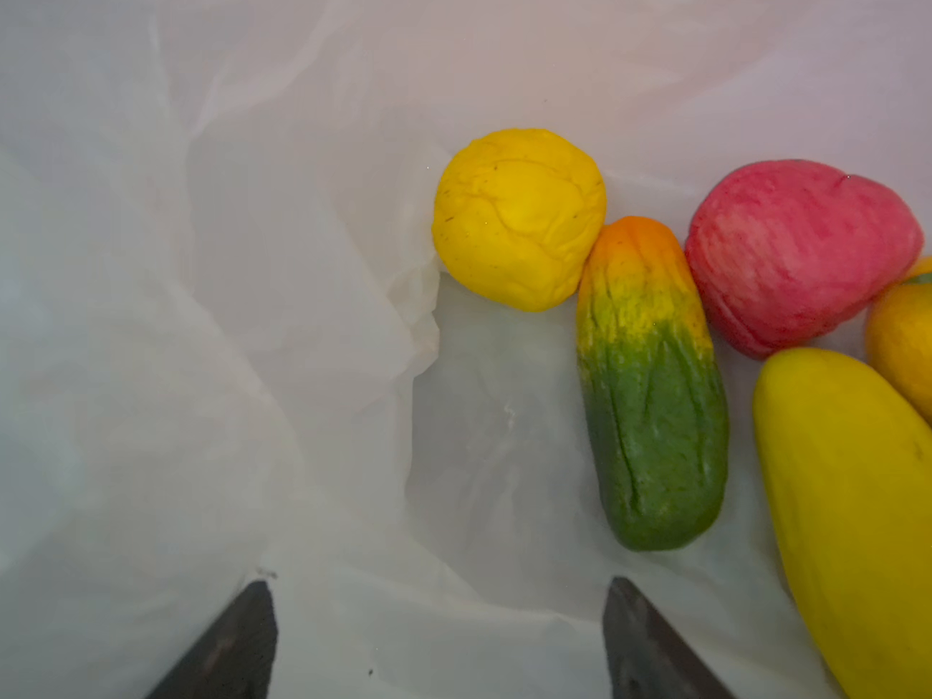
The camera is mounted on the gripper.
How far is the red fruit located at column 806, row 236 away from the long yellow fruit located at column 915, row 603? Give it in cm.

10.2 centimetres.

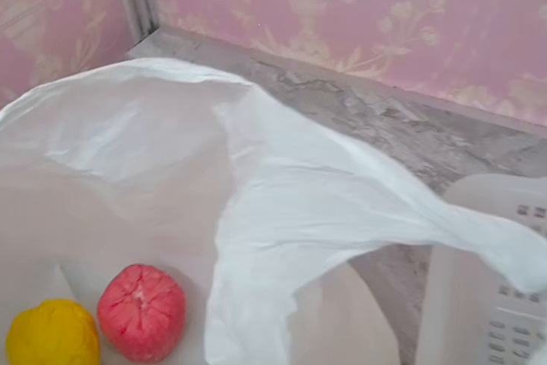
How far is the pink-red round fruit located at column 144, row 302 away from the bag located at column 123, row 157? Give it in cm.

13.8 centimetres.

